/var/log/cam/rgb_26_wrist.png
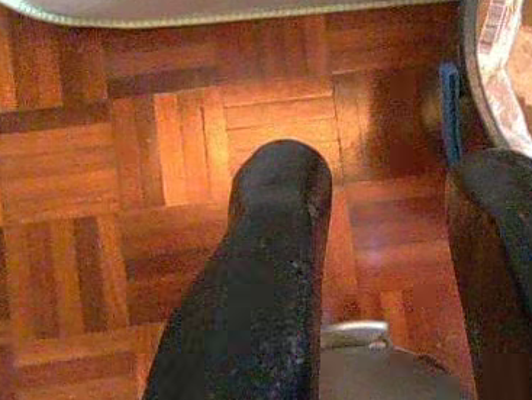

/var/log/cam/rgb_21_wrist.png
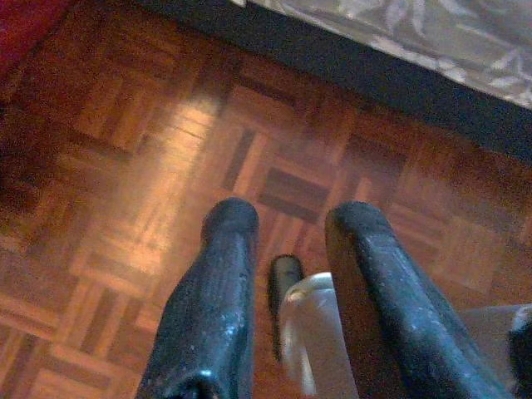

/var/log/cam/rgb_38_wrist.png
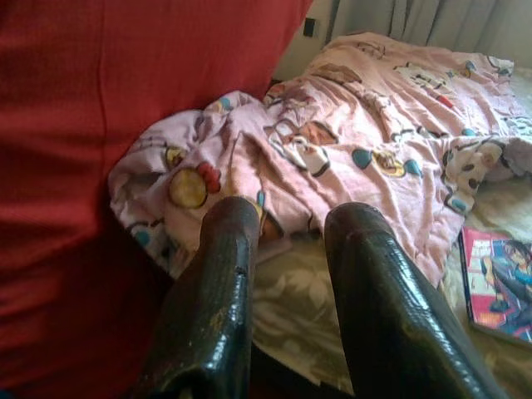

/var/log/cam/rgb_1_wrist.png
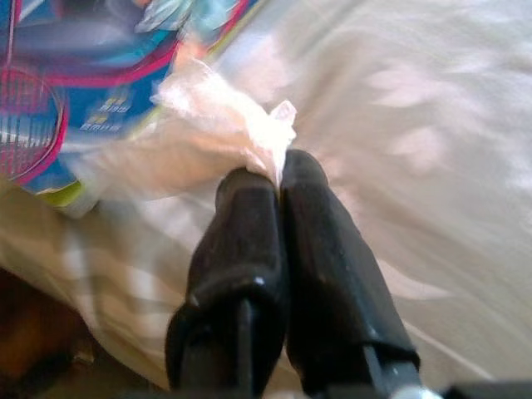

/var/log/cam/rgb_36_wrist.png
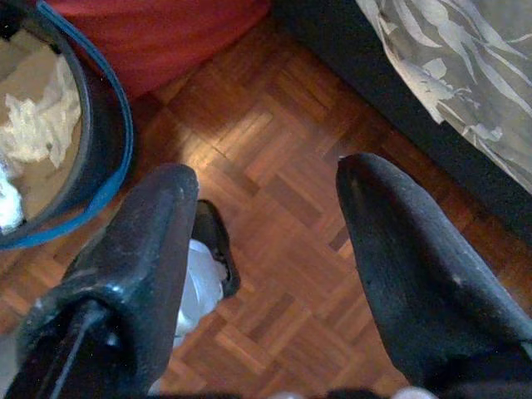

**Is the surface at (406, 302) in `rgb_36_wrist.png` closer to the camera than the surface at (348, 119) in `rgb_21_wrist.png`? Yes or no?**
Yes.

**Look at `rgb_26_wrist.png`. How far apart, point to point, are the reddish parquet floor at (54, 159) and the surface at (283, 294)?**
Approx. 25.7 in.

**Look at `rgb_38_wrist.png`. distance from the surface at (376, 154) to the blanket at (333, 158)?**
Approx. 3.6 in.

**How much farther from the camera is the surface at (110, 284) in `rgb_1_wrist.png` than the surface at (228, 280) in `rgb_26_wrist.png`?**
3.3 in.

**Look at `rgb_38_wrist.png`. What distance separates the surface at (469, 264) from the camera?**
Approx. 21.3 in.

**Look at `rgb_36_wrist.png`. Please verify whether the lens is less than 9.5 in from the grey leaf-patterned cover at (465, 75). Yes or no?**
No.

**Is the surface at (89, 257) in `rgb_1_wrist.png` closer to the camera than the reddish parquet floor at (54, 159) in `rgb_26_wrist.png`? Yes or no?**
Yes.

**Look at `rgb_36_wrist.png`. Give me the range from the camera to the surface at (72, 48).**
Approx. 14.4 in.

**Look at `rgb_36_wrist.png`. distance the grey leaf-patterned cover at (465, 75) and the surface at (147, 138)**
Approx. 20.8 in.

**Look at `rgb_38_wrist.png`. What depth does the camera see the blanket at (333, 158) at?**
Approx. 25.7 in.

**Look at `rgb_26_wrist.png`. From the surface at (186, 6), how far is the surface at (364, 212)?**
Approx. 11.1 in.

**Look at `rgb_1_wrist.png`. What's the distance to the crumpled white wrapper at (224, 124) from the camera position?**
Approx. 3.6 in.

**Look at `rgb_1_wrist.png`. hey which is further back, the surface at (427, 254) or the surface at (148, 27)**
The surface at (427, 254).

